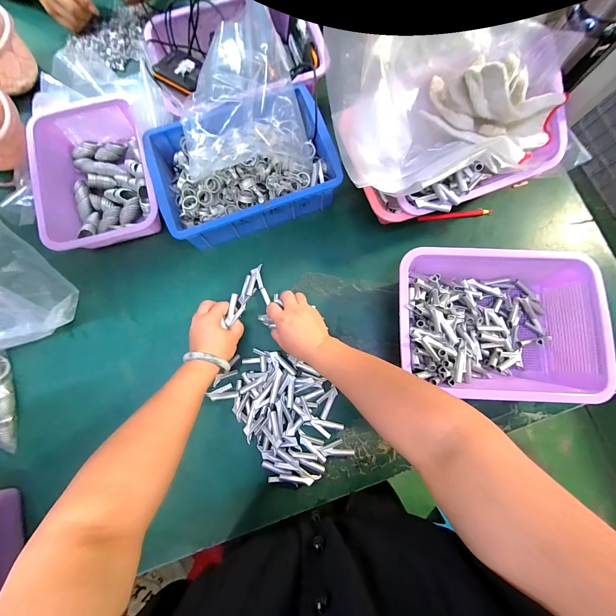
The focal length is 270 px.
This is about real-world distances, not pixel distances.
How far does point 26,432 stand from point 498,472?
663 millimetres

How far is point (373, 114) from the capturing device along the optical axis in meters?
0.382

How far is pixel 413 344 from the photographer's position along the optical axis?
402 mm

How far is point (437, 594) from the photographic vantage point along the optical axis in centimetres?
16.5

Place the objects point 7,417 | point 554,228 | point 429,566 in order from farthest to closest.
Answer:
point 554,228
point 7,417
point 429,566

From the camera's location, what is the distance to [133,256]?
0.507 m

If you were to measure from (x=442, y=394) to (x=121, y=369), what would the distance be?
495mm

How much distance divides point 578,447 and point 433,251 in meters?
1.266

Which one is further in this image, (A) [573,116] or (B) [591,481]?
(B) [591,481]

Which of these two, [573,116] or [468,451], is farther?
[573,116]

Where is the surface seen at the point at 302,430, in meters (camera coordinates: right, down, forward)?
(-0.009, 0.200, 0.446)

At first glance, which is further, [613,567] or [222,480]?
[222,480]

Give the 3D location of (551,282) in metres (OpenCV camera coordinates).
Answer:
(0.403, -0.042, 0.453)

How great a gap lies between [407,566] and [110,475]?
262 mm

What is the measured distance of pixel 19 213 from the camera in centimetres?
50.7

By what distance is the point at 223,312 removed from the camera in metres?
0.428

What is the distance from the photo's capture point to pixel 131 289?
49.8cm

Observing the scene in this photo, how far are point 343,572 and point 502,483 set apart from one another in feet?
0.427

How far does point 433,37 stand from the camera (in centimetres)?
35.1

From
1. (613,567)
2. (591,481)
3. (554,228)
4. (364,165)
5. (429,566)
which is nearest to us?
(613,567)

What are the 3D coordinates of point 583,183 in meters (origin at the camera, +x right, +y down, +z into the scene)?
(1.225, -0.556, 1.220)

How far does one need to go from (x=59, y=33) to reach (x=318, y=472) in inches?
42.91

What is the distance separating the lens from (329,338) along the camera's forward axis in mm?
407
